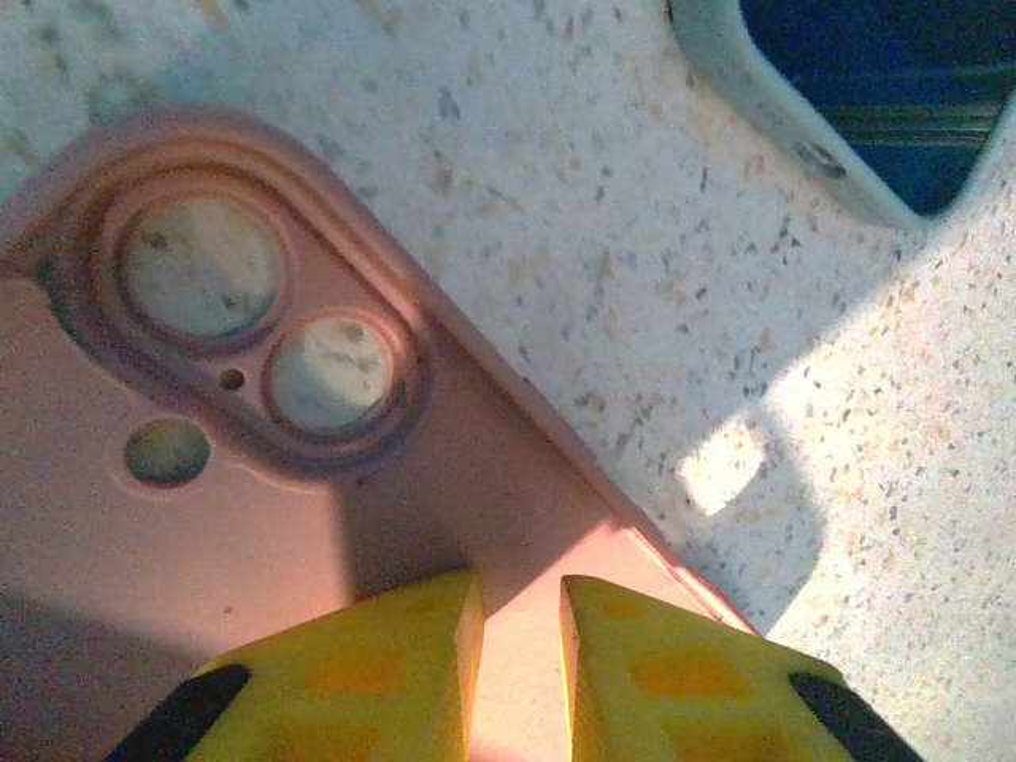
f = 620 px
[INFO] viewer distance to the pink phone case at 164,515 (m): 0.068
